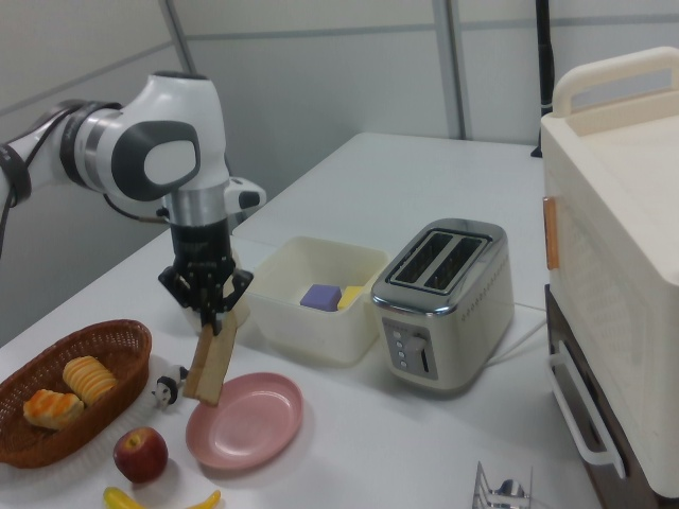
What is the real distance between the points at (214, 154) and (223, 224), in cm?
9.8
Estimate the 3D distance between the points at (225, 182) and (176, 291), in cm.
17.9
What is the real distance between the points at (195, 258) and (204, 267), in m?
0.037
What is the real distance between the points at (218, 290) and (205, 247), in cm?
8.8
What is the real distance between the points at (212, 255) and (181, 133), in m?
0.177
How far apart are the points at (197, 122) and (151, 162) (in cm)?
8.8
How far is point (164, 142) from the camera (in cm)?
70.3
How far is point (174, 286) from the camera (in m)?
0.889
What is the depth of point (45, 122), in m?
0.749
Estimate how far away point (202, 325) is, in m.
0.915
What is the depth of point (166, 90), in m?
0.732
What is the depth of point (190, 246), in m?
0.826
